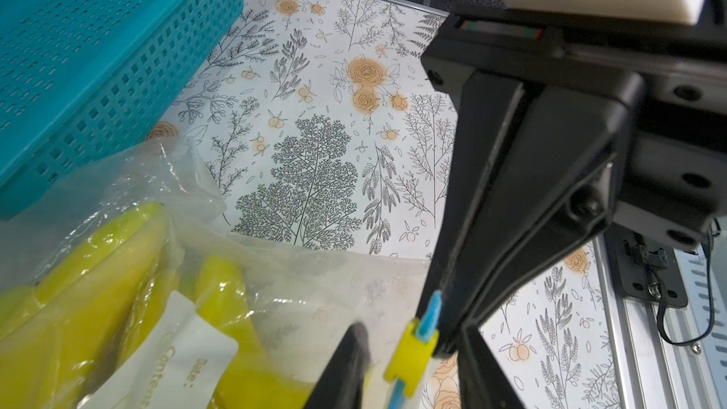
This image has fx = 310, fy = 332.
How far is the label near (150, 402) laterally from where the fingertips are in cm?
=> Left by 12.7 centimeters.
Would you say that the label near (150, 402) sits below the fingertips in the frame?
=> Yes.
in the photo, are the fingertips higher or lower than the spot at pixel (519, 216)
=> Lower.
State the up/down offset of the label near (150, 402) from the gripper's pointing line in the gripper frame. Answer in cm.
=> Down by 8.1 centimeters.
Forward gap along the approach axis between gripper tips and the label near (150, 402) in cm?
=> 2.5 centimeters.
